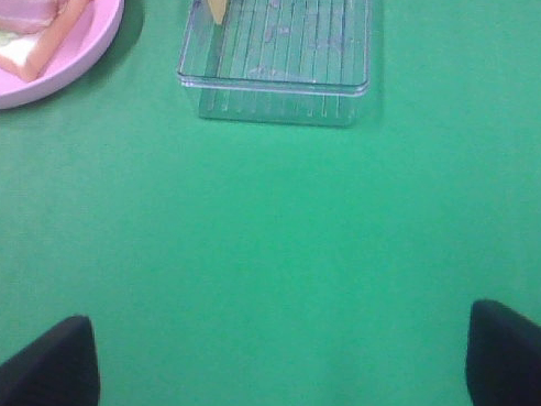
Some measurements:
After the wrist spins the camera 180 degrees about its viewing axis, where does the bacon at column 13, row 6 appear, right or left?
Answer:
right
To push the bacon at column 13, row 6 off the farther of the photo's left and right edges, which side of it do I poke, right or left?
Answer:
left
